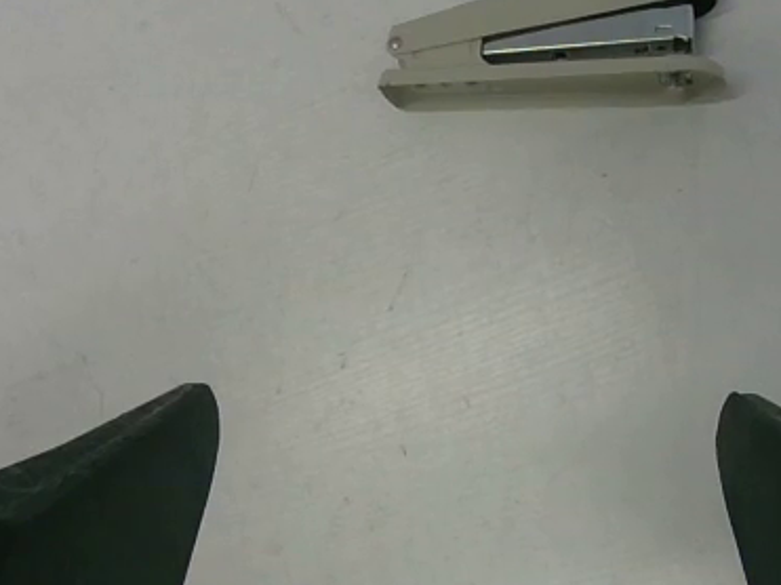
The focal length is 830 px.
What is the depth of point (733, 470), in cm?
13.9
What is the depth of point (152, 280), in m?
0.43
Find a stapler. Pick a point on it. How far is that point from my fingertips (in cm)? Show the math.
Where the fingertips would meet: pixel (465, 402), depth ≈ 14.9 cm
Stapler: pixel (601, 36), depth ≈ 36.2 cm
Forward = object depth − fingertip depth = 36.2 − 14.9 = 21.3 cm
Right of the fingertips ≈ 5.5 cm
Down from the fingertips ≈ -13.3 cm
Distance = √(forward² + right² + down²) = √(21.3² + 5.5² + (-13.3)²) = 25.7 cm
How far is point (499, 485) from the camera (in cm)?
38.1
